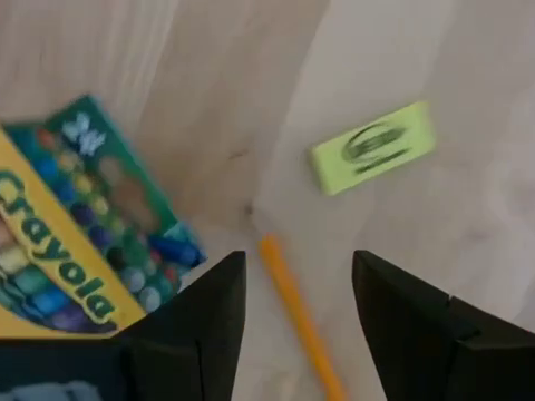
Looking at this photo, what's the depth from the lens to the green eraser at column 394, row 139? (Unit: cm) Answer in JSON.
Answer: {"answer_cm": 13.6}
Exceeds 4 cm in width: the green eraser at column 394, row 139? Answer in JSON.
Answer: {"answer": false}
